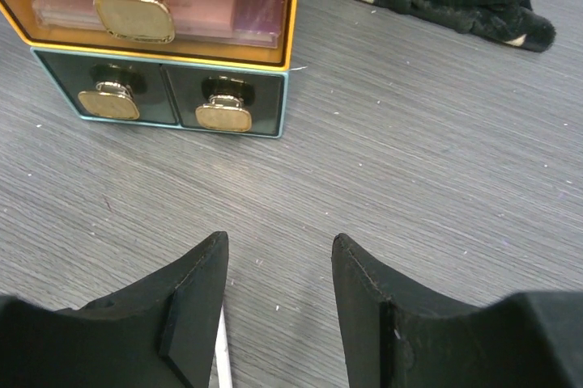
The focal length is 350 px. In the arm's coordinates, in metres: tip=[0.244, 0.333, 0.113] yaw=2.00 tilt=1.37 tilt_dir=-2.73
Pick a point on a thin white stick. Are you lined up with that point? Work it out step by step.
Thin white stick: at (221, 371)
Going straight down, the gripper lands at: (273, 293)
Offset right in the image ≈ -0.031 m
Offset up in the image ≈ -0.047 m
Image right, in the arm's axes = (cos(yaw), sin(yaw)) = (cos(2.00), sin(2.00)) = (-0.416, 0.909)
Image up, in the arm's axes = (-sin(yaw), cos(yaw)) = (-0.909, -0.416)
Move = offset right · image right + offset up · image up = -0.031 · (-0.416, 0.909) + (-0.047) · (-0.909, -0.416) = (0.056, -0.009) m
New position = tip + move = (0.244, 0.333) + (0.056, -0.009) = (0.300, 0.324) m
Distance to move = √(0.056² + (-0.009)²) = 0.057 m
Lined up (within 0.02 m)? 0.057 ≥ 0.02, so no
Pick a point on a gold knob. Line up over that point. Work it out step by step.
Gold knob: at (135, 19)
Going straight down, the gripper lands at: (273, 293)
Offset right in the image ≈ -0.075 m
Offset up in the image ≈ 0.112 m
Image right, in the arm's axes = (cos(yaw), sin(yaw)) = (cos(2.00), sin(2.00)) = (-0.416, 0.909)
Image up, in the arm's axes = (-sin(yaw), cos(yaw)) = (-0.909, -0.416)
Move = offset right · image right + offset up · image up = -0.075 · (-0.416, 0.909) + 0.112 · (-0.909, -0.416) = (-0.071, -0.115) m
New position = tip + move = (0.244, 0.333) + (-0.071, -0.115) = (0.173, 0.218) m
Distance to move = √((-0.071)² + (-0.115)²) = 0.135 m
Lined up before the move (within 0.02 m)? 0.135 ≥ 0.02, so no
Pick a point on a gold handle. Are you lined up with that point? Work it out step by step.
Gold handle: at (223, 115)
Going straight down, the gripper lands at: (273, 293)
Offset right in the image ≈ -0.036 m
Offset up in the image ≈ 0.111 m
Image right, in the arm's axes = (cos(yaw), sin(yaw)) = (cos(2.00), sin(2.00)) = (-0.416, 0.909)
Image up, in the arm's axes = (-sin(yaw), cos(yaw)) = (-0.909, -0.416)
Move = offset right · image right + offset up · image up = -0.036 · (-0.416, 0.909) + 0.111 · (-0.909, -0.416) = (-0.086, -0.079) m
New position = tip + move = (0.244, 0.333) + (-0.086, -0.079) = (0.158, 0.254) m
Distance to move = √((-0.086)² + (-0.079)²) = 0.117 m
Lined up (within 0.02 m)? 0.117 ≥ 0.02, so no
